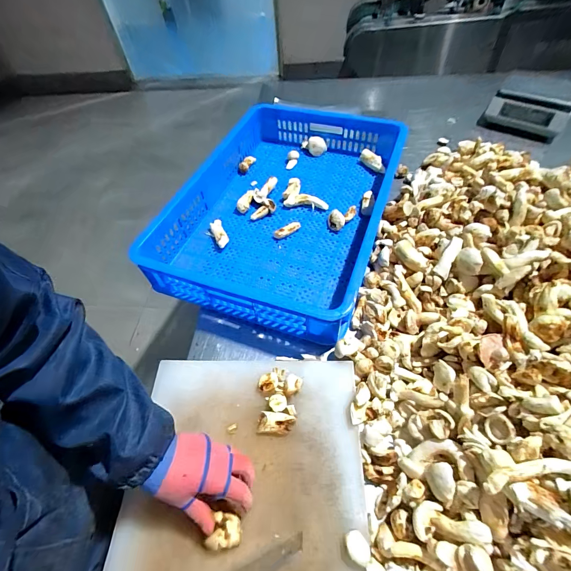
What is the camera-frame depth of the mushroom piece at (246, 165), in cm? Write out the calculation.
Edges: (253, 156), (238, 172)
Actual span across the view ≈ 5.8 cm
Span in the image = √((253 - 238)² + (172 - 156)²) = 22 px
Focal length ≈ 320 px
Distance from the camera = focal length × actual span / span in the image = 320 × 5.8 / 22 = 84.4 cm
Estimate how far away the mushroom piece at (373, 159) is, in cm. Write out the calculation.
Edges: (360, 154), (385, 169)
Actual span across the view ≈ 7.5 cm
Span in the image = √((385 - 360)² + (169 - 154)²) = 29 px
Distance from the camera = focal length × actual span / span in the image = 320 × 7.5 / 29 = 82.8 cm
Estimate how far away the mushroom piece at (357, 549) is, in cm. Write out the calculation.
Edges: (346, 533), (367, 566)
Actual span across the view ≈ 4.5 cm
Span in the image = √((367 - 346)² + (566 - 533)²) = 39 px
Distance from the camera = focal length × actual span / span in the image = 320 × 4.5 / 39 = 36.9 cm
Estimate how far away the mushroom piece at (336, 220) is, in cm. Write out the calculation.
Edges: (336, 209), (336, 231)
Actual span across the view ≈ 4.9 cm
Span in the image = 231 - 209 = 22 px
Distance from the camera = focal length × actual span / span in the image = 320 × 4.9 / 22 = 71.3 cm
